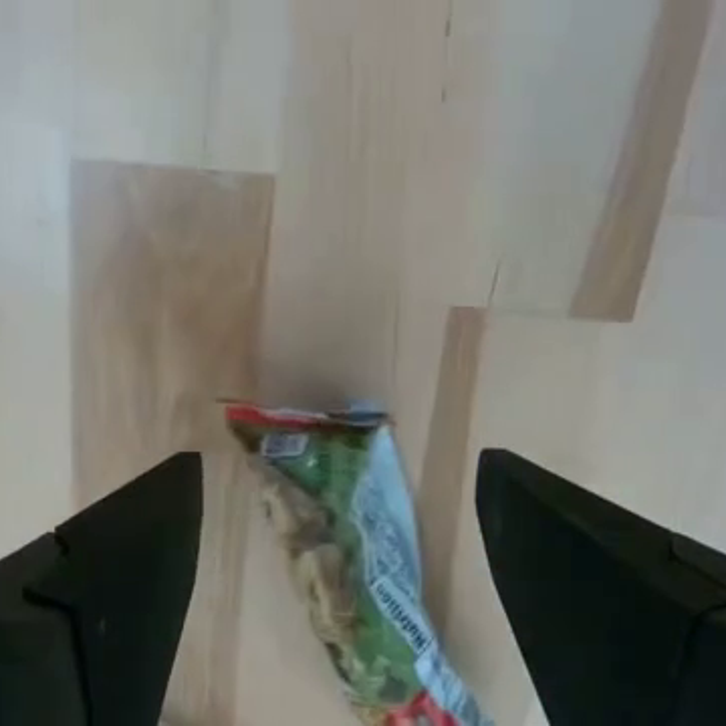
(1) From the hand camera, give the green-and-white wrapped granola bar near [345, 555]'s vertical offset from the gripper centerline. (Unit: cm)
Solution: down 3.1
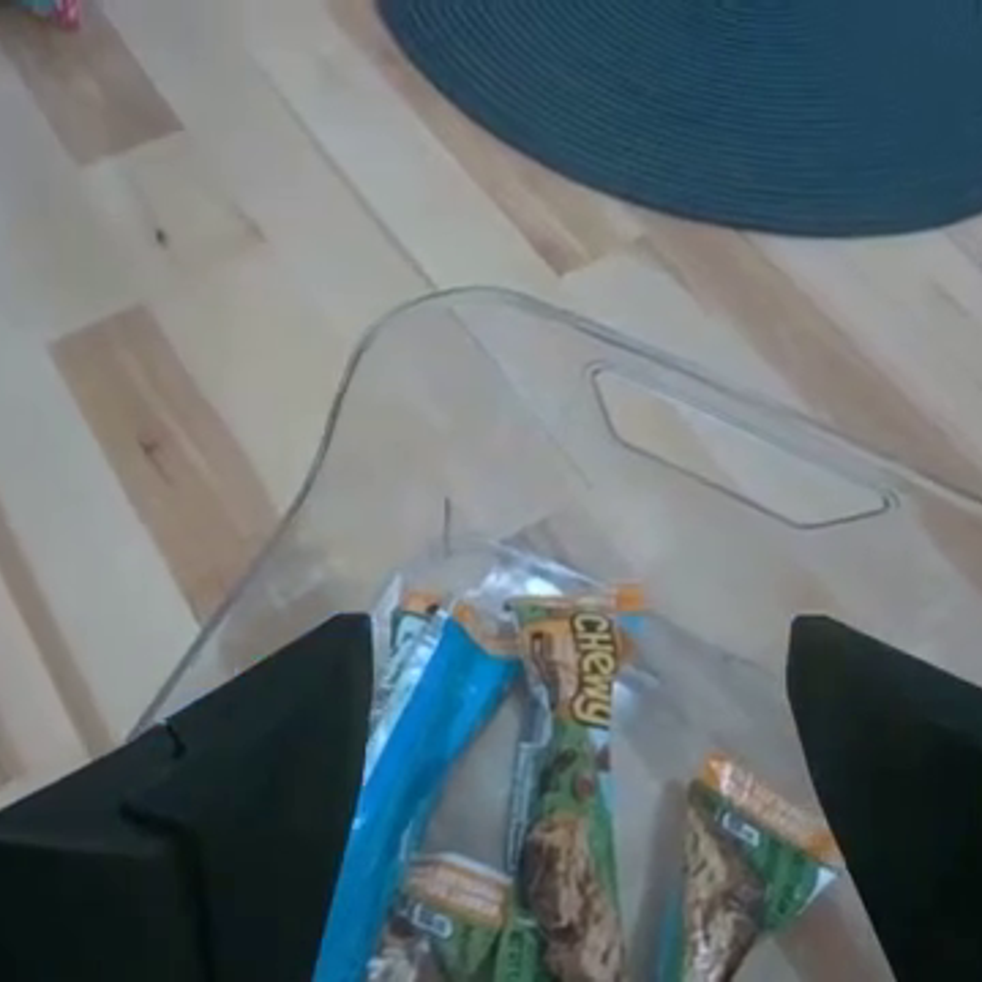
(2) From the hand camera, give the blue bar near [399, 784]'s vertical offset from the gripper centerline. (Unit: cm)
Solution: down 9.4
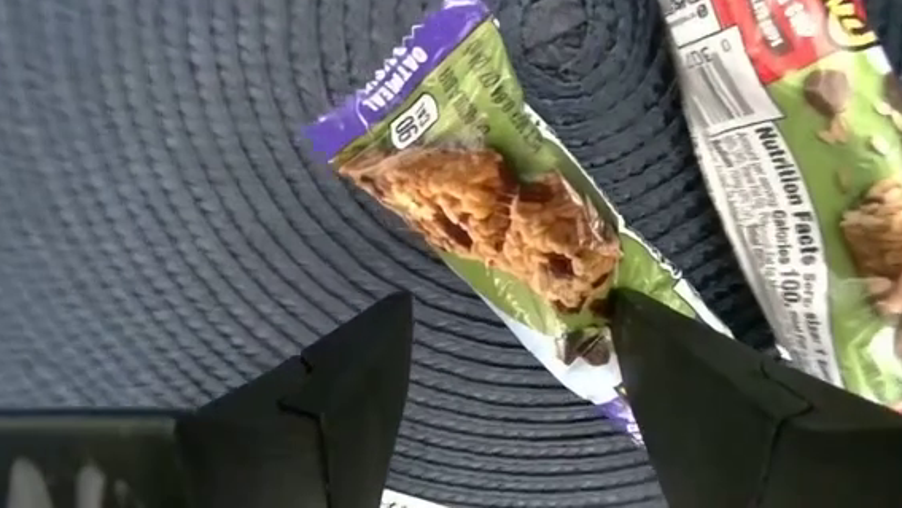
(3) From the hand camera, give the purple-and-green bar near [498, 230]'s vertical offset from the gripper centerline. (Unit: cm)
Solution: up 2.1
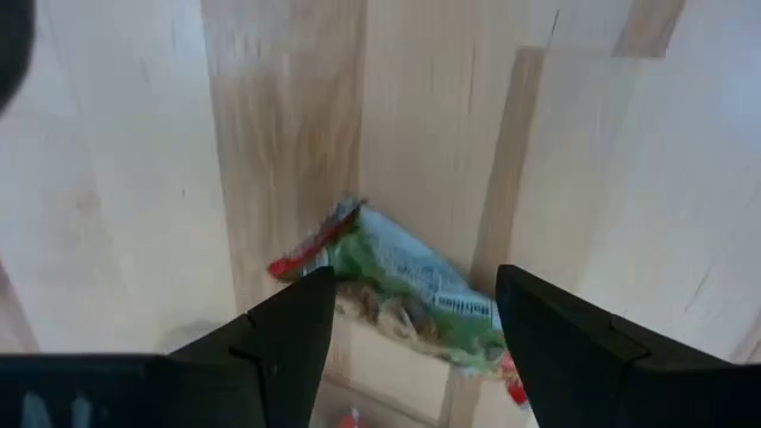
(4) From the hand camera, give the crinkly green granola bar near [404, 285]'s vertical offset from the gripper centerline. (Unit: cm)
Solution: down 1.0
